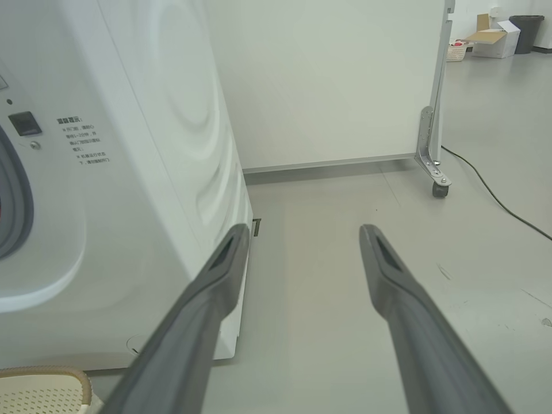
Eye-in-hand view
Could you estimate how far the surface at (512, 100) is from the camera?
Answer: approx. 155.4cm
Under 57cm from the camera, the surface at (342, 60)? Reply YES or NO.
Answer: NO
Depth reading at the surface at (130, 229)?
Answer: approx. 33.3cm
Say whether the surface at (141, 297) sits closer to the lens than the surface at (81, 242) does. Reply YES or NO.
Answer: NO
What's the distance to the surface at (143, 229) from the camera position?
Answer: approx. 33.5cm
